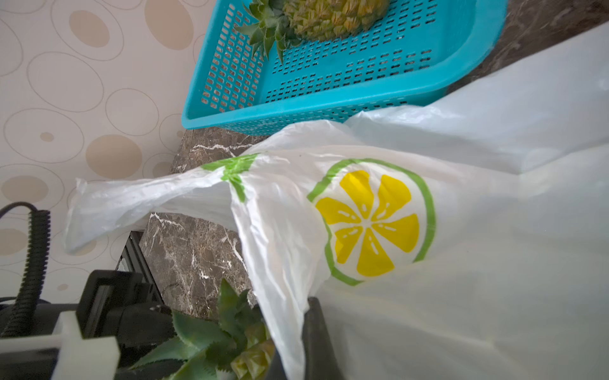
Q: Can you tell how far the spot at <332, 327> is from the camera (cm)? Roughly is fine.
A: 12
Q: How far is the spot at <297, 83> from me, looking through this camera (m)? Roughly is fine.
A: 0.34
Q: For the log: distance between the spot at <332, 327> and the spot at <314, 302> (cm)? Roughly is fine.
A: 5
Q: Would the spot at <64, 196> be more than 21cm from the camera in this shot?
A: Yes
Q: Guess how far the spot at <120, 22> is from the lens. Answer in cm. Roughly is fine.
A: 46
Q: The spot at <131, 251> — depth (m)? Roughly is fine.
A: 0.57
